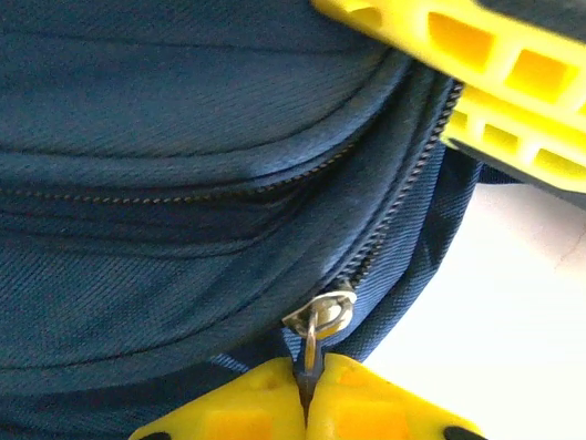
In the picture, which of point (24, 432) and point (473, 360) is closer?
point (24, 432)

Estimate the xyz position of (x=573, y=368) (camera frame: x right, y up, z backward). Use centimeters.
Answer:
(14.8, -7.9, -22.6)

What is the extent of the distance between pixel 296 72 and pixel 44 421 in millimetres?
101

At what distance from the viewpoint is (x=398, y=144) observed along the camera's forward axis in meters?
0.078

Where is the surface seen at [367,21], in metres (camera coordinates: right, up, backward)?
(0.012, 0.032, -0.070)

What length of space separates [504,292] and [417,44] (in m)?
0.183

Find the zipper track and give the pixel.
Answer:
(399, 205)

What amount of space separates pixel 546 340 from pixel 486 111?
0.192 metres

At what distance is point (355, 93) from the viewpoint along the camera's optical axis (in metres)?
0.076

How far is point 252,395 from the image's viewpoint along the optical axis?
2.96 inches

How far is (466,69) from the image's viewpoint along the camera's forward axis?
0.066 m

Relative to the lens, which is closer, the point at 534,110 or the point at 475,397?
the point at 534,110

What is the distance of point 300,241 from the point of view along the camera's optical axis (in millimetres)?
84

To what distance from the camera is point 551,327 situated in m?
0.222

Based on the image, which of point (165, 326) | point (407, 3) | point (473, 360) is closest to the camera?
point (407, 3)

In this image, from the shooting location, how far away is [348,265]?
9.0cm

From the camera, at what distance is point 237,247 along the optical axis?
3.48 inches
